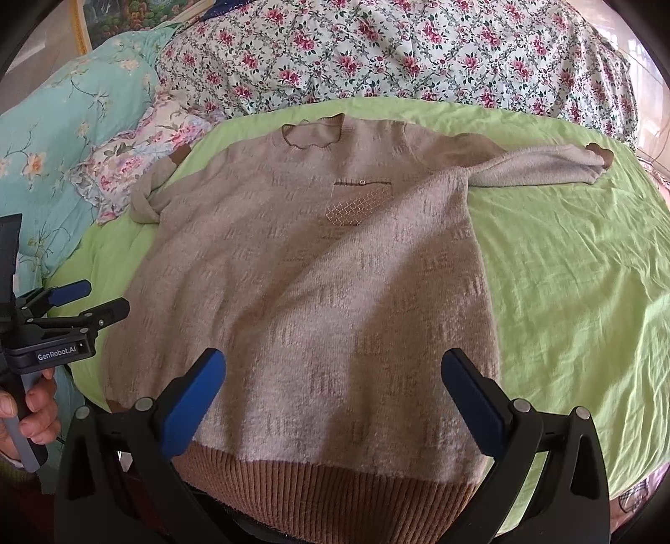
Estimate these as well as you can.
Locate a ribbed brown hem with one point.
327,473
Guess how far the spot at pixel 400,261 is from the lens. Measure in centimeters. Round it. Number only.
24
Does this frame include the sweater? (Y/N)
Y
